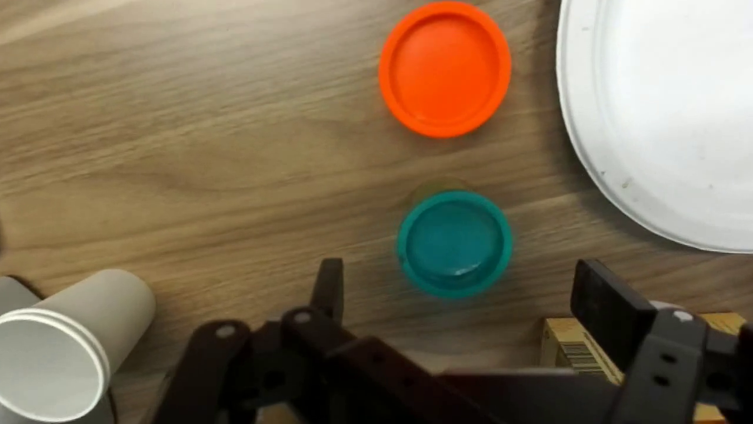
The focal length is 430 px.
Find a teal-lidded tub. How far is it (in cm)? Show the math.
Position in the image: (455, 242)
Opposite edges: (397, 256), (510, 232)
Size in pixels = √((510 − 397)² + (256 − 232)²) = 116 px
True size ≈ 5.6 cm
Distance = focal length × true size / size in pixels = 430 × 5.6 / 116 = 20.8 cm
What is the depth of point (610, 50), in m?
0.21
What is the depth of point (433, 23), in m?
0.16
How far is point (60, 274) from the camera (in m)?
0.26
